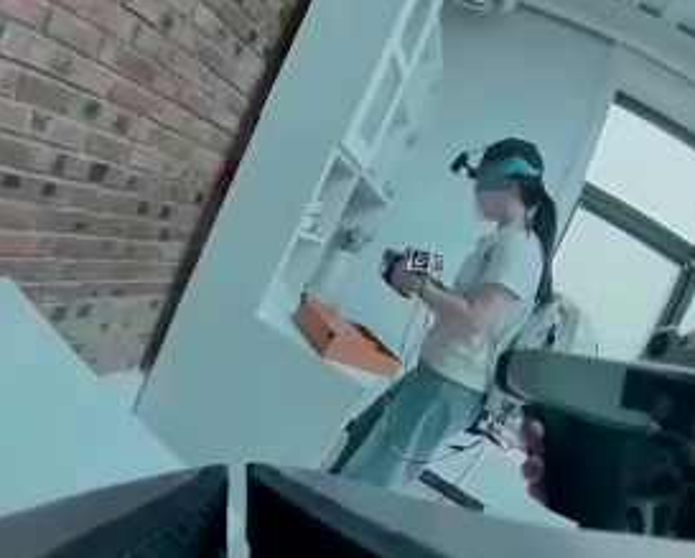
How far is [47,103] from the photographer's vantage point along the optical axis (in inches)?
19.48

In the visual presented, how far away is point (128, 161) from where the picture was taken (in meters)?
0.739

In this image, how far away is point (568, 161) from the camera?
2056 millimetres

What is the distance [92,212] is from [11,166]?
229 millimetres

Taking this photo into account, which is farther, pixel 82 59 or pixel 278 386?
pixel 278 386

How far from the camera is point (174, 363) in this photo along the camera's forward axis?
110.0 centimetres

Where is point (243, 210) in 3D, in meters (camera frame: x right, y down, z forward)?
(-0.286, -0.195, 1.035)

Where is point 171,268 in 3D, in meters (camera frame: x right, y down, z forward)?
(-0.530, -0.032, 1.083)

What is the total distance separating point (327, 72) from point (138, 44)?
20.24 inches

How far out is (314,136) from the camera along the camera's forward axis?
0.990 meters

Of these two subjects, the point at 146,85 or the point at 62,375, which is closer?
the point at 62,375

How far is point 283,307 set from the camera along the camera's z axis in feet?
3.934

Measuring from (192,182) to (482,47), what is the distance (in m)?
1.985

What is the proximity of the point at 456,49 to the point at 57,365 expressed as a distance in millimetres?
2483

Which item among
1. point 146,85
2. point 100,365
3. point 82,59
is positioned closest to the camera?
point 82,59

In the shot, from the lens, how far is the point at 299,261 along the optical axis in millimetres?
1244

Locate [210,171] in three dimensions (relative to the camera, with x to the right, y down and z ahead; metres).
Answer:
(-0.386, -0.315, 1.034)

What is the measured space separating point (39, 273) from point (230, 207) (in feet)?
1.804

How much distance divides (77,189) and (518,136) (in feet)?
7.134

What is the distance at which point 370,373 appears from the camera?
1066 mm

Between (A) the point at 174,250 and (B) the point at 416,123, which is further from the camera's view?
(B) the point at 416,123

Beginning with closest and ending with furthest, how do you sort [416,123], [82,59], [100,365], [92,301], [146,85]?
[82,59]
[146,85]
[92,301]
[100,365]
[416,123]

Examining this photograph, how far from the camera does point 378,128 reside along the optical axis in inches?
46.75
